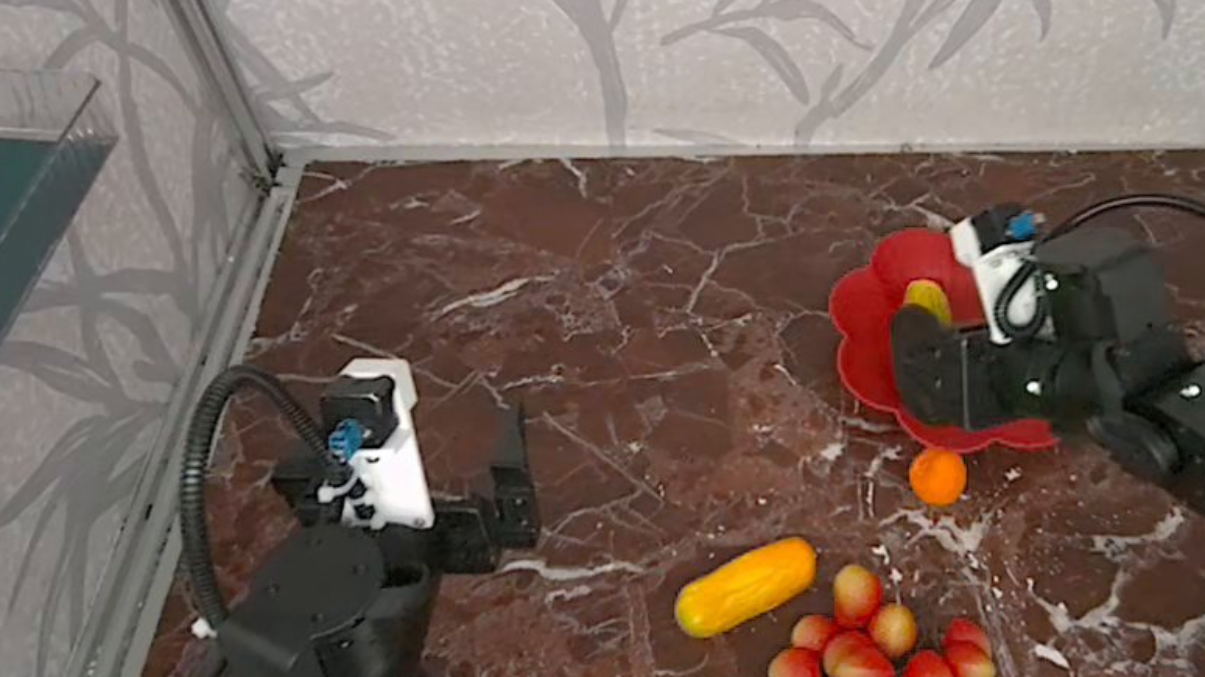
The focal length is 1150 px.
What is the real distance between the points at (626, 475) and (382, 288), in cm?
32.9
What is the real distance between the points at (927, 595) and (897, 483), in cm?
10.4
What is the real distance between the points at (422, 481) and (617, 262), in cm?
55.6
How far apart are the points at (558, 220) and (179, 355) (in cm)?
38.9
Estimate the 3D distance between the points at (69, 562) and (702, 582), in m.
0.527
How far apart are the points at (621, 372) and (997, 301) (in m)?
0.430
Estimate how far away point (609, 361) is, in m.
1.074
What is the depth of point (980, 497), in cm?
98.3
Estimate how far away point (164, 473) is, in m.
1.044
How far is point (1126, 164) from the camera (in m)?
1.233
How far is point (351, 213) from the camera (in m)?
1.190
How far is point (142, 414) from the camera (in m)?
1.061
